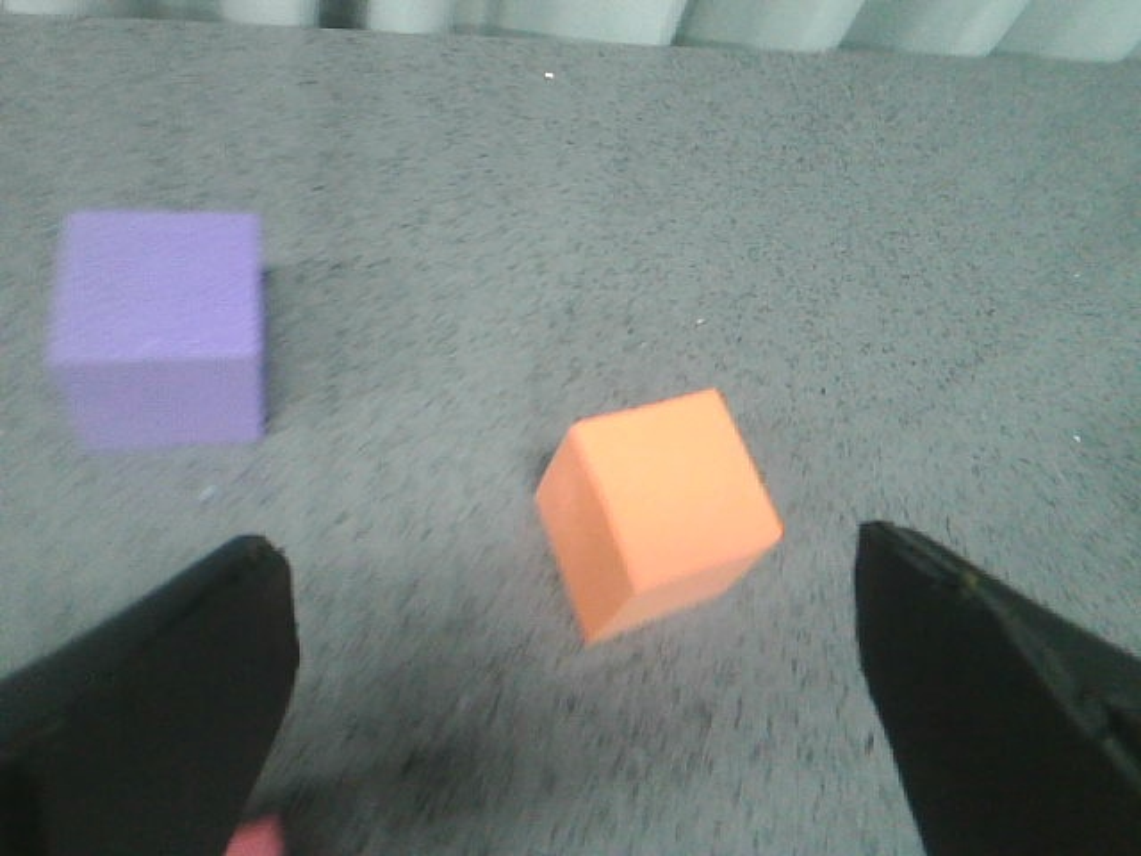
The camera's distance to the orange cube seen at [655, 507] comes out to 29 cm.
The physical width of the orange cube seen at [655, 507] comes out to 8 cm.
